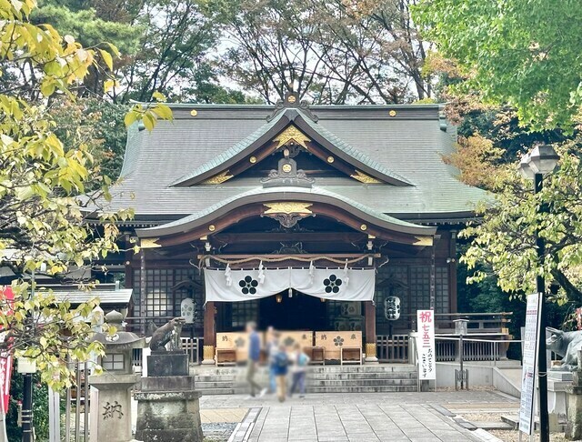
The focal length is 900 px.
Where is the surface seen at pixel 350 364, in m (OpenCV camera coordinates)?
(1.49, 3.57, 22.53)

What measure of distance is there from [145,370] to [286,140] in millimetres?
8786

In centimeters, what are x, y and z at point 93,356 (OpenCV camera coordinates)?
(-240, 165, 1095)

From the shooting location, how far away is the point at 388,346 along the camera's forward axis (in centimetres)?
2355

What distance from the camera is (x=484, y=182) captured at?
27.2 m

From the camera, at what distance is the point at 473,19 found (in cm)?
1463

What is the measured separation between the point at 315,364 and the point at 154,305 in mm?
5423

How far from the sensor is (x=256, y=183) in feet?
84.3

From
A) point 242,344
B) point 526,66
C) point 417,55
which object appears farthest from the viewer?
point 417,55

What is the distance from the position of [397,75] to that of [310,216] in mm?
17356

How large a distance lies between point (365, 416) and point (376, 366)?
5.75 m

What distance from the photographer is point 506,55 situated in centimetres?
1459

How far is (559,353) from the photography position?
14.6 m

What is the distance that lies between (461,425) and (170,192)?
45.3 ft

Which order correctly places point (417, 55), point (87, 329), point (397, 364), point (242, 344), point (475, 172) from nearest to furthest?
point (242, 344) → point (87, 329) → point (397, 364) → point (475, 172) → point (417, 55)

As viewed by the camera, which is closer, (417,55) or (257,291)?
(257,291)

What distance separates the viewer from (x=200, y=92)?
41000mm

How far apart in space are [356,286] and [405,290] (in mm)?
2561

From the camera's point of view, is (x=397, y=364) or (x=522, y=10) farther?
(x=397, y=364)

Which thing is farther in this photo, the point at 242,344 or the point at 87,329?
the point at 87,329

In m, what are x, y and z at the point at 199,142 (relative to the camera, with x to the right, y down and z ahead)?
(-2.97, -2.55, 29.31)

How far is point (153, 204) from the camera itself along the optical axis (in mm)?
25344

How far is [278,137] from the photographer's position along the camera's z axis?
24719 mm
